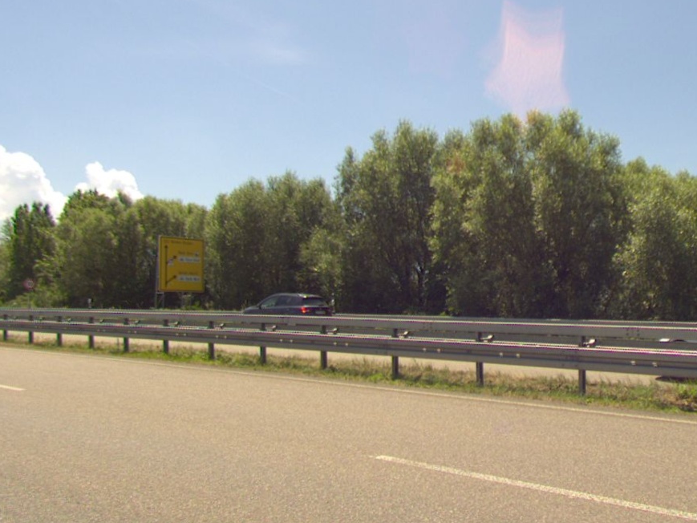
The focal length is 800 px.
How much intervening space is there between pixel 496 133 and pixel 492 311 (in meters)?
7.25

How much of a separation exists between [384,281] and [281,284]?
14.5 meters

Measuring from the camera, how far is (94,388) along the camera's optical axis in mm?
13444

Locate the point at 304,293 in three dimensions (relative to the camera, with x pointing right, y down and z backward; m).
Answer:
(-2.49, 1.86, -48.62)

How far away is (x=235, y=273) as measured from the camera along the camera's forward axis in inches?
2056

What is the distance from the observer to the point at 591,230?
100 feet

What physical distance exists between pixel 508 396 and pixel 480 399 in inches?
22.6

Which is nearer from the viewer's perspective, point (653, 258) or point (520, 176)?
point (653, 258)

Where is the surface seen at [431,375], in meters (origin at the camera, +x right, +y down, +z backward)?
(1.47, 1.95, -13.98)

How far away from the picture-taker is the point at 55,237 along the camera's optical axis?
74996 millimetres

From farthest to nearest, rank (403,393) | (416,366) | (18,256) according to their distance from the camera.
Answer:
1. (18,256)
2. (416,366)
3. (403,393)

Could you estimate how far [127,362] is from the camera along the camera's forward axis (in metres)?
19.1

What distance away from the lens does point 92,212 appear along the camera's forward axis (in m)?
66.1

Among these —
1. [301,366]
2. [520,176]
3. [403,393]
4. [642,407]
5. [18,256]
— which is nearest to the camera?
[642,407]

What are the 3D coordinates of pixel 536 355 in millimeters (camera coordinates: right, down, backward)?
(2827, 1371, -11731)

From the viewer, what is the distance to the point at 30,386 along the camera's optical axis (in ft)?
45.7

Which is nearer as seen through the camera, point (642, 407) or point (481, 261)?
point (642, 407)

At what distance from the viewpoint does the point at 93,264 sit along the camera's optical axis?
206 feet

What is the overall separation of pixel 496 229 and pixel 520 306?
10.6 ft

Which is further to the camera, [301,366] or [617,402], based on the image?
[301,366]

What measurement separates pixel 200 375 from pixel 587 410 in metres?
8.07

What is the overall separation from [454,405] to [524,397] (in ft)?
4.33

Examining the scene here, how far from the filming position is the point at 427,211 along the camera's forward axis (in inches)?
1555
